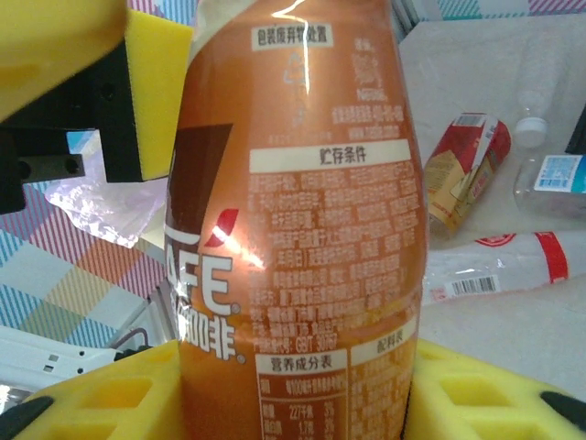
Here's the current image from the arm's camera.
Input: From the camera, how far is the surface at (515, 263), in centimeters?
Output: Around 31 cm
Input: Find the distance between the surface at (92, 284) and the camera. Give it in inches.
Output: Around 27 in
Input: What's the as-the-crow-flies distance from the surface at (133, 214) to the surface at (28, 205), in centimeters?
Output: Around 36 cm
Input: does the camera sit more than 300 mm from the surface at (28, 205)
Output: Yes
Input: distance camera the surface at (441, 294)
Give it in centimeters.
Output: Around 35 cm
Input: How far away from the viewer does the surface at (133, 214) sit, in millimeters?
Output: Around 339 mm
